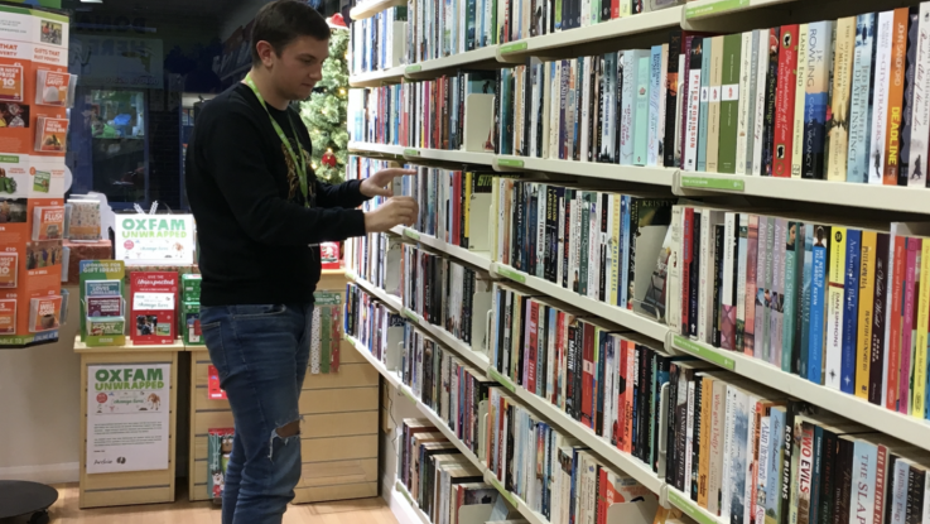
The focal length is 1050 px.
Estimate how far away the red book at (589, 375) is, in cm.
236.7
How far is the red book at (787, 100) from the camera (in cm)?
162.3
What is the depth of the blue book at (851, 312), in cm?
147.9
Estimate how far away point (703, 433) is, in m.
1.871
